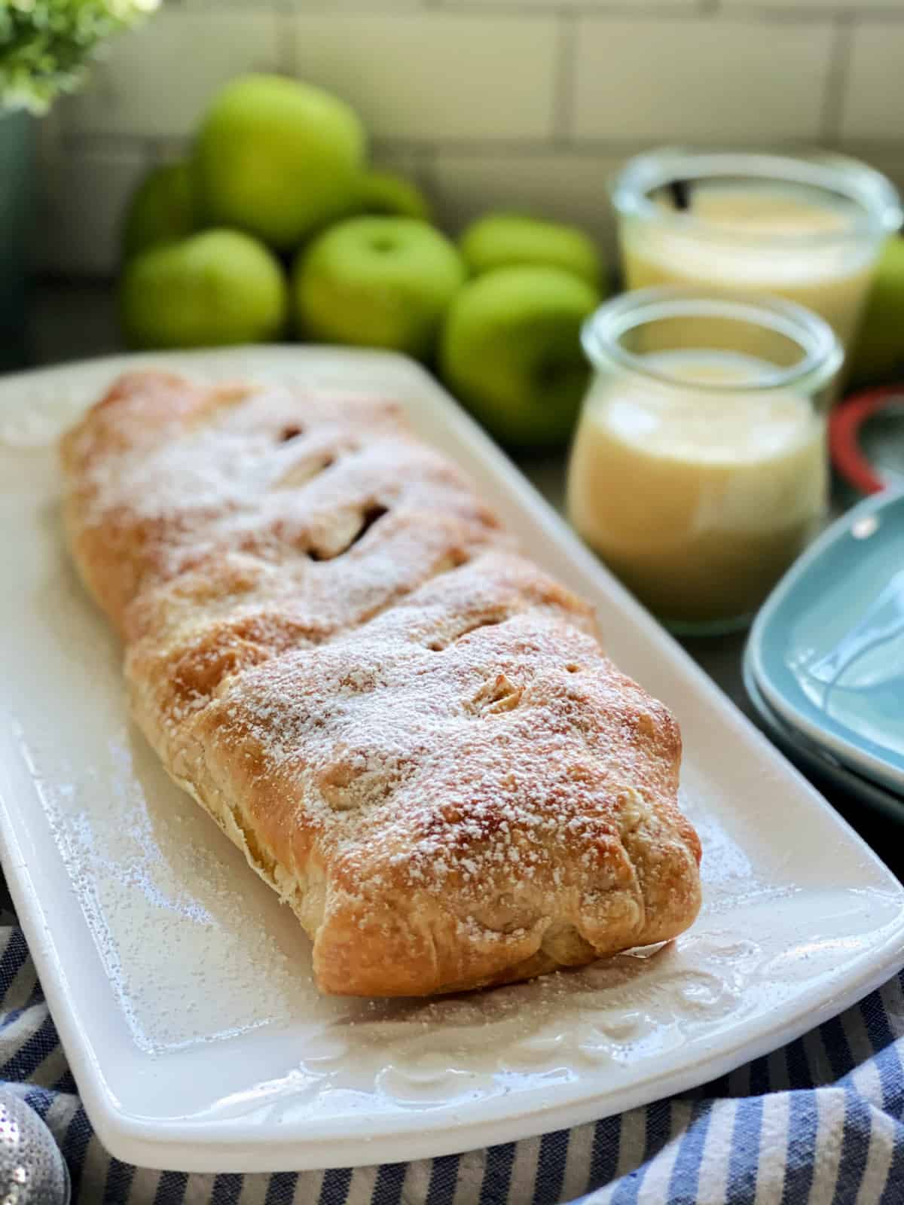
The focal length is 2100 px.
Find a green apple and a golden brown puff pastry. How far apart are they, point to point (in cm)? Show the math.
Green apple: at (520, 353), depth ≈ 76.7 cm
Golden brown puff pastry: at (375, 690), depth ≈ 58.3 cm
Difference in the image plane ≈ 12.4 cm
Depth difference = 76.7 - 58.3 = 18.4 cm
Total distance = sqrt(difference in the image plane^2 + depth difference^2) = sqrt(12.4^2 + 18.4^2) = 22.2 cm
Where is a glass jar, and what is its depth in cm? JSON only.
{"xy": [703, 449], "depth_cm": 67.8}
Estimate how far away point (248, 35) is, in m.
0.845
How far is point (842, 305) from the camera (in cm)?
76.1
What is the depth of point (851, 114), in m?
0.864
